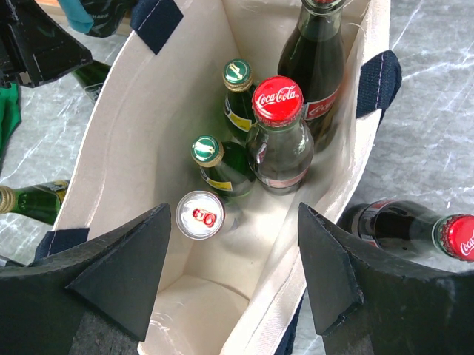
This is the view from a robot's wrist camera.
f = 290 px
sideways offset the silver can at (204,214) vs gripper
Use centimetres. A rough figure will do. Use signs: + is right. -3
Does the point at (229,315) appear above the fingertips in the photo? no
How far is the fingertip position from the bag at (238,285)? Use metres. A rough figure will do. 0.30
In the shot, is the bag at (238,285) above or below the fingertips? below
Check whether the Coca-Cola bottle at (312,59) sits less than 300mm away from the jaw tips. yes
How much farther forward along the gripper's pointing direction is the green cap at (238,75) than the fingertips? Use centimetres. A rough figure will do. 16
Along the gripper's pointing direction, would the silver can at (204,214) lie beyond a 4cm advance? yes
